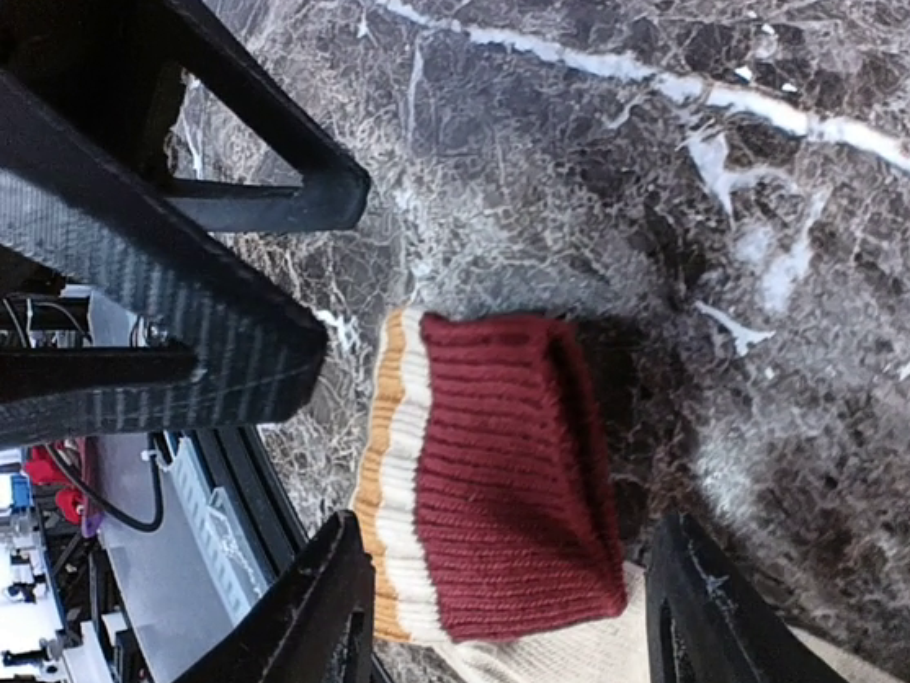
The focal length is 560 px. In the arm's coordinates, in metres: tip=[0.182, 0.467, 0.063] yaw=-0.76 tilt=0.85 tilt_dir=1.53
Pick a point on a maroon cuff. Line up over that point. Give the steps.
Maroon cuff: at (500, 492)
Where the gripper would land: (582, 498)
Error right in the picture ≈ -0.017 m
Error up in the picture ≈ -0.001 m
Picture right, in the arm's axes = (cos(yaw), sin(yaw)) = (cos(-0.76), sin(-0.76)) = (0.725, -0.689)
Picture up, in the arm's axes = (-sin(yaw), cos(yaw)) = (0.689, 0.725)
Move = error right × picture right + error up × picture up = -0.017 × (0.725, -0.689) + (-0.001) × (0.689, 0.725) = (-0.013, 0.011) m
New position = tip + move = (0.182, 0.467) + (-0.013, 0.011) = (0.169, 0.478) m
Distance to move = √((-0.013)² + 0.011²) = 0.017 m
Lined up to begin with (within 0.02 m)? 0.017 < 0.02, so yes
